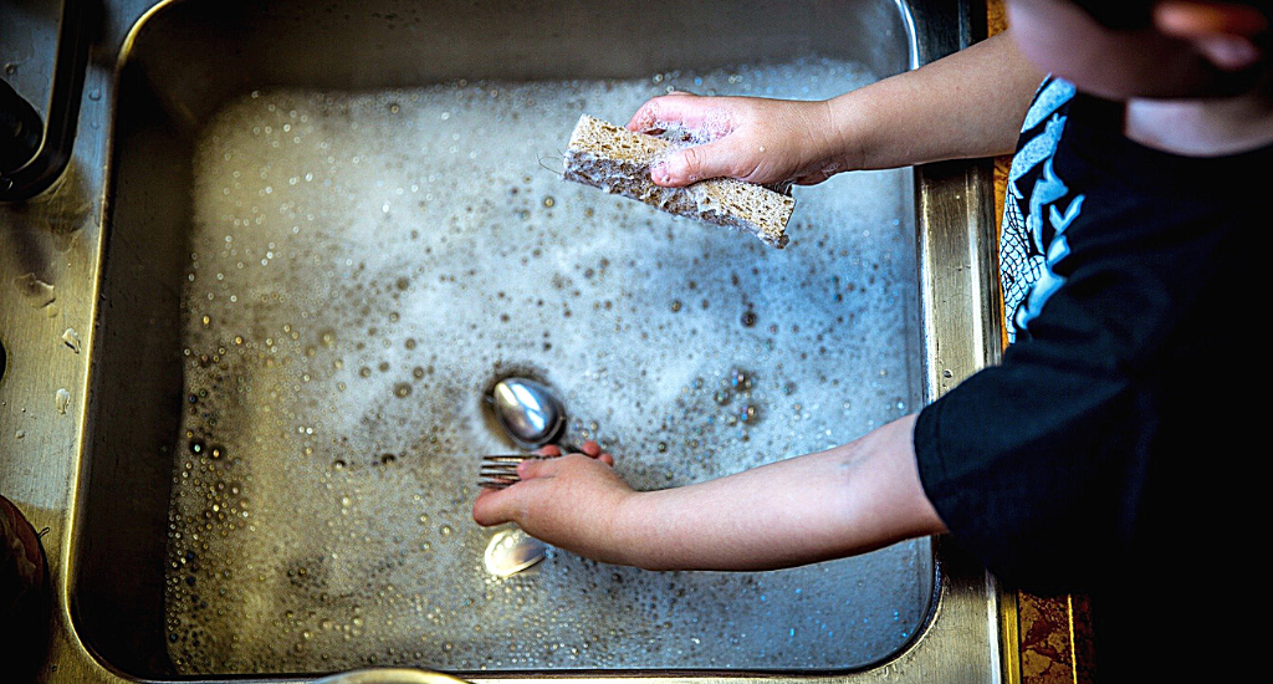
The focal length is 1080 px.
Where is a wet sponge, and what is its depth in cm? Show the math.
Pixel: (698, 202)
Edges: (571, 143), (785, 224)
Span in pixels = sqrt((785 - 571)^2 + (224 - 143)^2) = 229 px
Physical span ≈ 11.5 cm
Distance = focal length * physical span / span in pixels = 1080 * 11.5 / 229 = 54.2 cm
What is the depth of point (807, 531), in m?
0.47
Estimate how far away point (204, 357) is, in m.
0.64
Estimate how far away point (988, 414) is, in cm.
41.3
